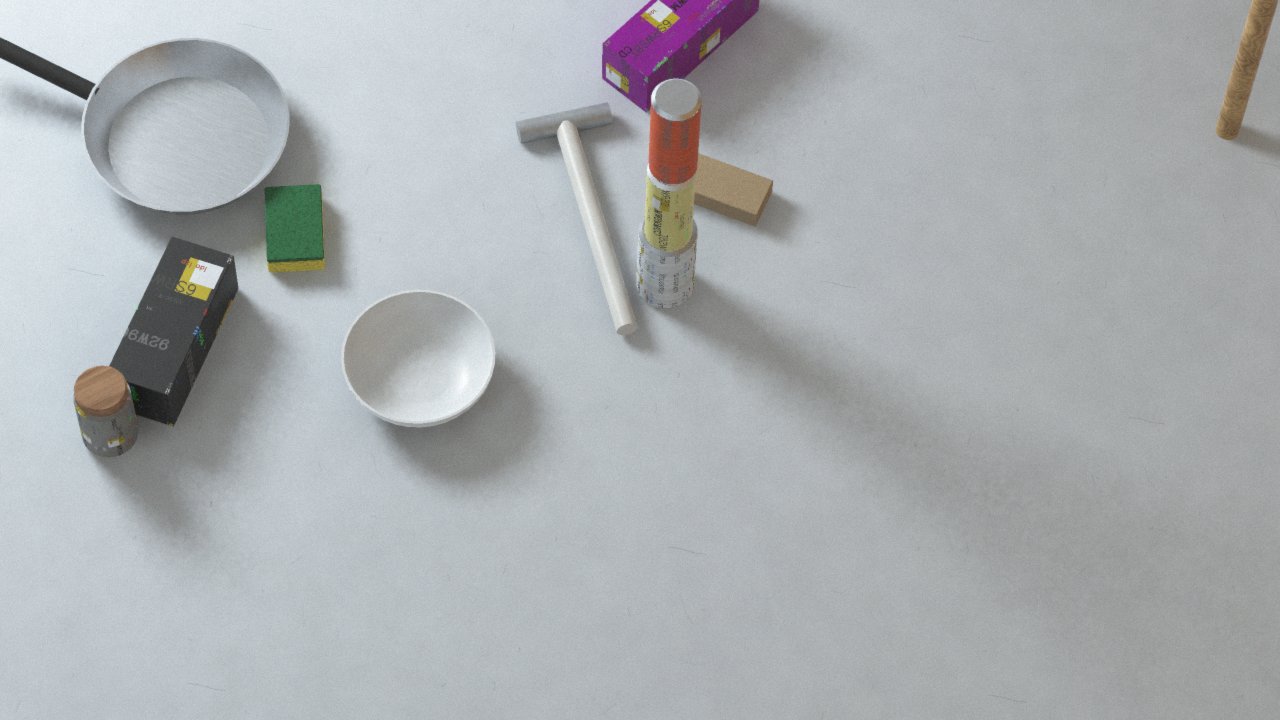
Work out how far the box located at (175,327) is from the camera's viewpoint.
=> Approximately 4.04m.
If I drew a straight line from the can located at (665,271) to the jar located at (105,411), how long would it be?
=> Straight line: 0.64m.
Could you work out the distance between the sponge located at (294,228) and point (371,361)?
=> Somewhere around 0.19m.
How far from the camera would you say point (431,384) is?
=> 4.09m or so.
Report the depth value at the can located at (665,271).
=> 4.07m.
